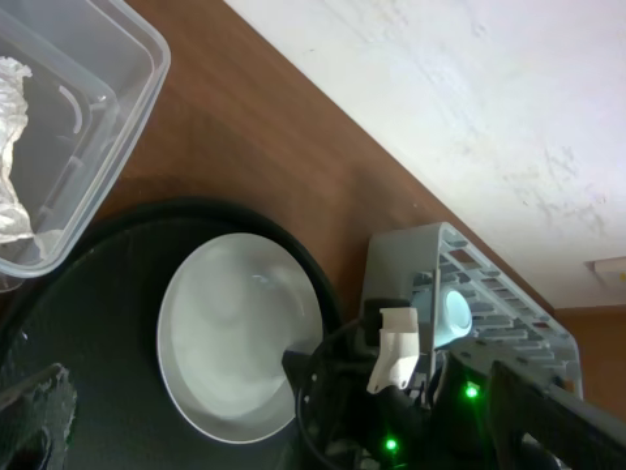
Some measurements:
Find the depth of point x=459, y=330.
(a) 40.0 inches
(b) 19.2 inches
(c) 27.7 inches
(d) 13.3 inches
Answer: b
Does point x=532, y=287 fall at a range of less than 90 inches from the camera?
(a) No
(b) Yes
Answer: b
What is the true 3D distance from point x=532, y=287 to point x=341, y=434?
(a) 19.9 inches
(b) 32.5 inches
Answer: b
